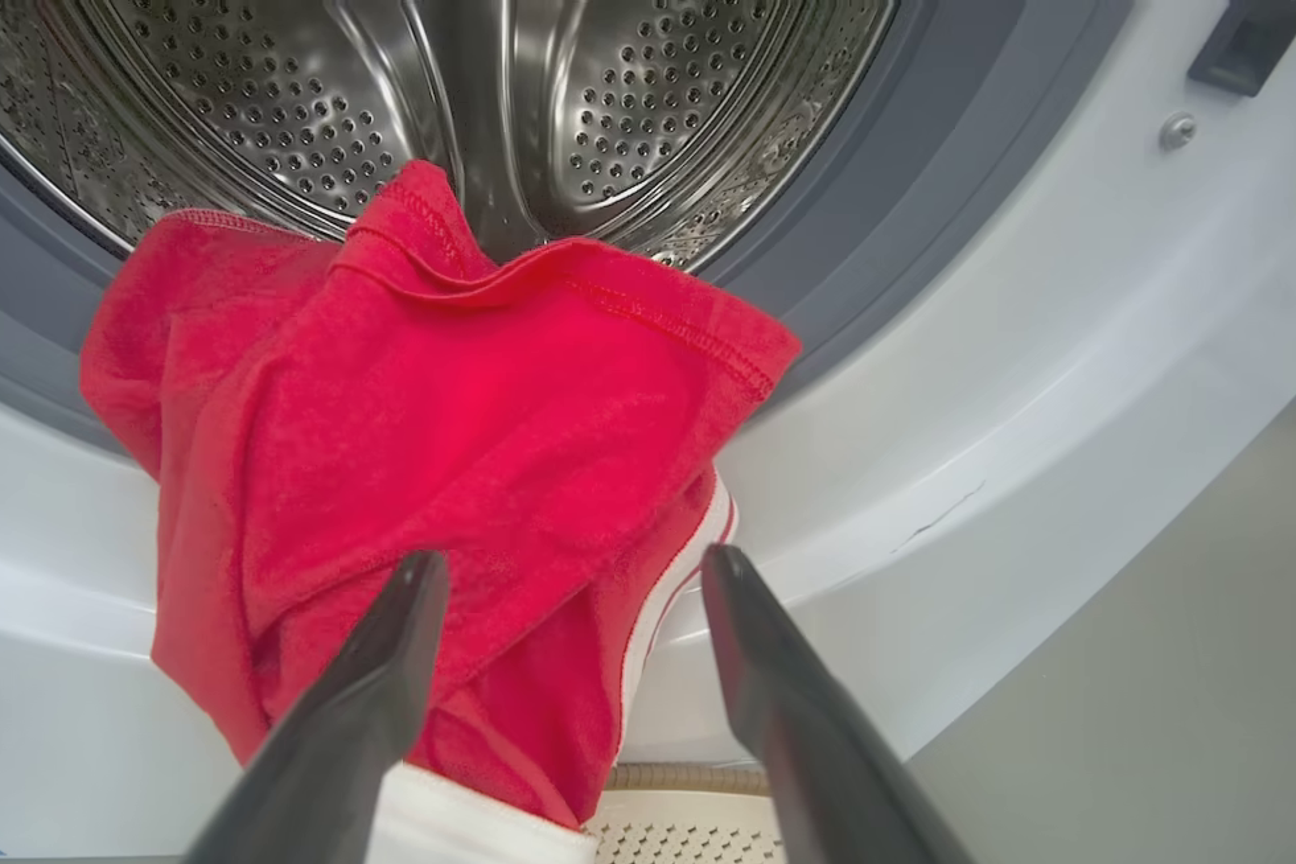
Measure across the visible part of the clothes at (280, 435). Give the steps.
Real size: about 17.8 cm
Endpoints: (82, 347), (647, 600)
Size in the image = sqrt((647 - 82)^2 + (600 - 347)^2) = 619 px
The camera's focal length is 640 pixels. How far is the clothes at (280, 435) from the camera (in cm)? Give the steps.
Distance from the camera = focal length * real size / size in the image = 640 * 17.8 / 619 = 18.4 cm
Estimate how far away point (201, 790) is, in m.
0.34
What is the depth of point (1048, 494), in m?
0.22
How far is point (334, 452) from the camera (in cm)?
16.8
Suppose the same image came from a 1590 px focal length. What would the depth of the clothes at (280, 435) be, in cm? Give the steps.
Distance from the camera = focal length * real size / size in the image = 1590 * 17.8 / 619 = 45.7 cm
